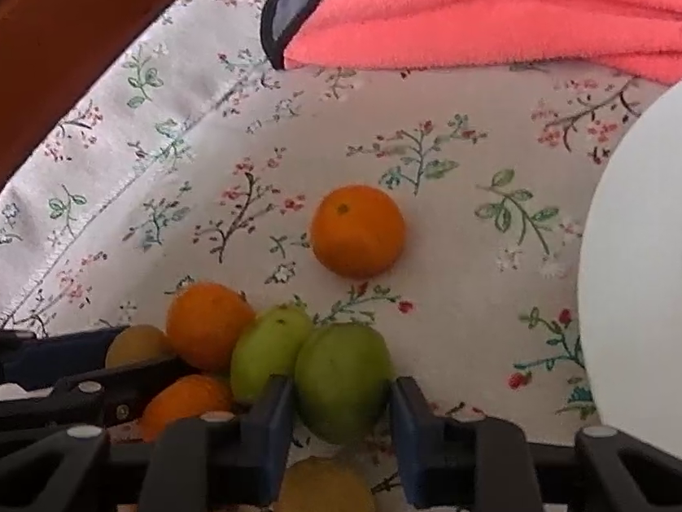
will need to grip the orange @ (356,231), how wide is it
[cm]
3.3 centimetres.
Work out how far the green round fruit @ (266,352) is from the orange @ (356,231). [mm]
54 millimetres.
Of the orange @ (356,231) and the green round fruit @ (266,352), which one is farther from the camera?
The orange.
